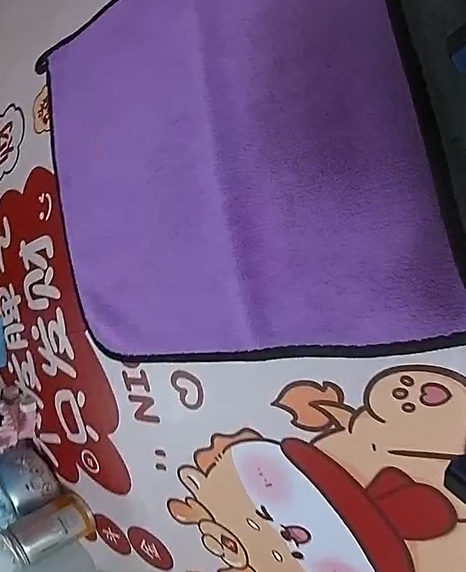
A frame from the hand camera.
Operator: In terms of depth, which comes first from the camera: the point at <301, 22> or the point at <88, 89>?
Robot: the point at <301, 22>
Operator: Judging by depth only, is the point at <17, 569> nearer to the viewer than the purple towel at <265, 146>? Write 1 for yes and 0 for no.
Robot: 0
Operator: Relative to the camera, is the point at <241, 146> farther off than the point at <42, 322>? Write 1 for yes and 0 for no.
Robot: 0
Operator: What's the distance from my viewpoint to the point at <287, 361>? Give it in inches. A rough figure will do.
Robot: 11 inches
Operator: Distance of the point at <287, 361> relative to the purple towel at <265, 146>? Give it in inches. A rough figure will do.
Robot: 5 inches
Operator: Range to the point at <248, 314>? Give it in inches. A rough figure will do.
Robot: 11 inches
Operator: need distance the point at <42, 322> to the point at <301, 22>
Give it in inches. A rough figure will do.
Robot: 14 inches
